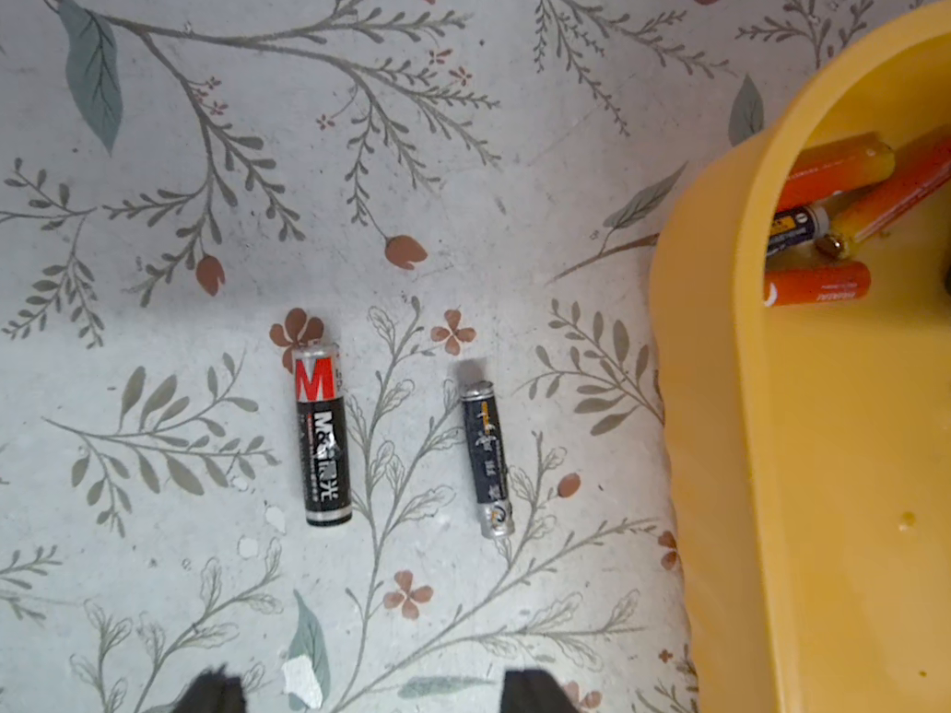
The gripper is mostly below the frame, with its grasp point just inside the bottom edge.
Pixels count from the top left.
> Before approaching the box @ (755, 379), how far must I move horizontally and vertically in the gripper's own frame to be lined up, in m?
right by 0.068 m, up by 0.032 m
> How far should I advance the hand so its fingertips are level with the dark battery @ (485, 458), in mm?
around 86 mm
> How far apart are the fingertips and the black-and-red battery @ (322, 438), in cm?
around 8.6 cm
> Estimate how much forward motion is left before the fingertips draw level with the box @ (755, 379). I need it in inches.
around 1.5 in
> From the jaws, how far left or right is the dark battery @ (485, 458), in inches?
right by 1.1 in
